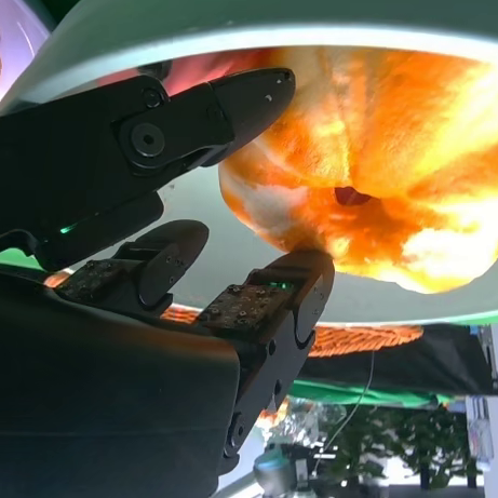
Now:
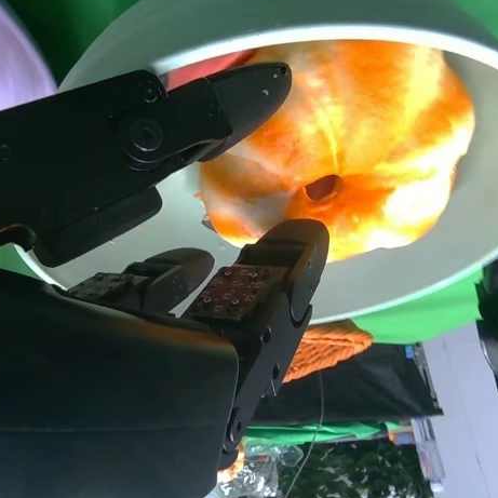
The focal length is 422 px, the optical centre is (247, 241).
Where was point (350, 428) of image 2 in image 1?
[398, 396]
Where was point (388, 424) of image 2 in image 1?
[440, 396]
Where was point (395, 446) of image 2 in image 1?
[448, 412]
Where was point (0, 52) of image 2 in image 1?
[16, 13]
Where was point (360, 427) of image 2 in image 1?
[409, 396]
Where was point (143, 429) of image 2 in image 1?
on the gripper
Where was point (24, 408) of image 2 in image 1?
on the gripper
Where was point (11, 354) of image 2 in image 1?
on the gripper
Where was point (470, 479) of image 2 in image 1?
out of view
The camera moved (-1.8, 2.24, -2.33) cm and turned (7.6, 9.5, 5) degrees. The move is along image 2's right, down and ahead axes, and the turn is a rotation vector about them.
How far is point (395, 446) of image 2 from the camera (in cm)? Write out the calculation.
In image 1: (448, 412)
Lens distortion: small
Without the rotation = (448, 412) rotated by (-7.6, -9.5, -5) degrees = (393, 451)
Disparity in y = 451 - 446 = 5 px, too small to triangulate
Estimated depth ≈ 435.8 cm
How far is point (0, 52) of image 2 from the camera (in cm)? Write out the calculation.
In image 1: (16, 13)
Lens distortion: small
Without the rotation = (16, 13) rotated by (-7.6, -9.5, -5) degrees = (-85, 84)
Disparity in x = -85 - 0 = -85 px
Pixels from centre = -85 - 247 = -332 px
Depth = (focal length · move right - pixels from centre · move ahead) / disparity = (422 · (-1.8) - (-332) · (-2.33)) / (-85) = (-759.6 - 773.56) / (-85) = -1533.16 / (-85) = 18.0 cm
